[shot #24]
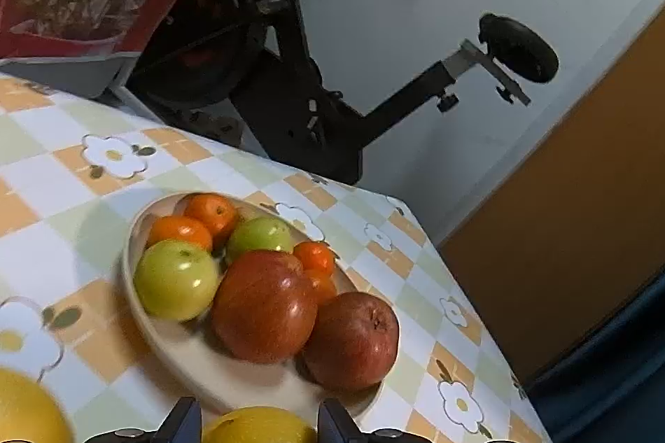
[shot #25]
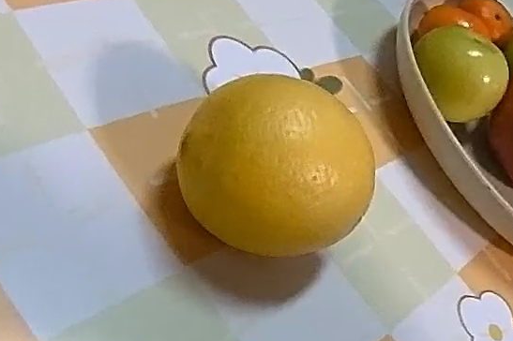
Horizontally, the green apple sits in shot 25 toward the right.
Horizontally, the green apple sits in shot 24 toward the left.
